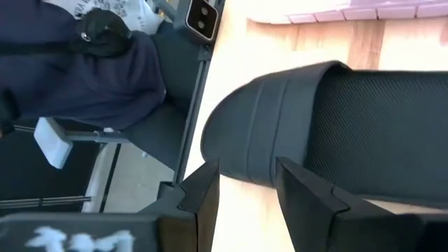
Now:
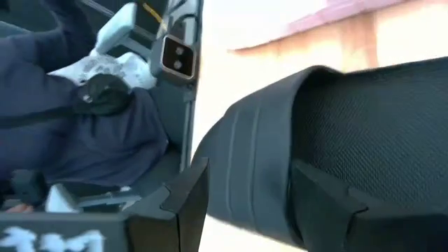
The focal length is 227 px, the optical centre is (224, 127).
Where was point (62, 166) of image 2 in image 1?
[58, 99]
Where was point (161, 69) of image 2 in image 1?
[184, 27]
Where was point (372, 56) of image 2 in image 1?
[375, 59]
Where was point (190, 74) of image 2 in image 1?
[209, 36]
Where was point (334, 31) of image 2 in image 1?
[349, 29]
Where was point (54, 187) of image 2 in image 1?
[43, 120]
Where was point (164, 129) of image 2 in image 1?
[161, 79]
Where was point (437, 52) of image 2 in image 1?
[422, 69]
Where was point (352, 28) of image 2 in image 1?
[364, 30]
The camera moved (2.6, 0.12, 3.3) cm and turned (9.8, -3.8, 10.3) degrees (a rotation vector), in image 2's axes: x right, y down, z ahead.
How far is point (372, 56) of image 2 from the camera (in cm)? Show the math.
In image 1: (375, 59)
Lens distortion: small
Without the rotation = (375, 59) rotated by (-9.8, 3.8, -10.3) degrees = (379, 71)
Shift in y = 71 - 56 = 15 px
Pixels from centre = 71 - 127 = -56 px
Depth = (focal length × move down - pixels from centre × move ahead) / shift = (227 × 0.12 - (-56) × 3.3) / 15 = (27.24 - (-184.8)) / 15 = 212.04 / 15 = 14.1 cm
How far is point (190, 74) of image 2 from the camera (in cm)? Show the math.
In image 1: (209, 36)
Lens distortion: small
Without the rotation = (209, 36) rotated by (-9.8, 3.8, -10.3) degrees = (213, 81)
Shift in x = 213 - 190 = 23 px
Pixels from centre = 213 - 224 = -11 px
Depth = (focal length × move right - pixels from centre × move ahead) / shift = (227 × 2.6 - (-11) × 3.3) / 23 = (590.2 - (-36.3)) / 23 = 626.5 / 23 = 27.2 cm
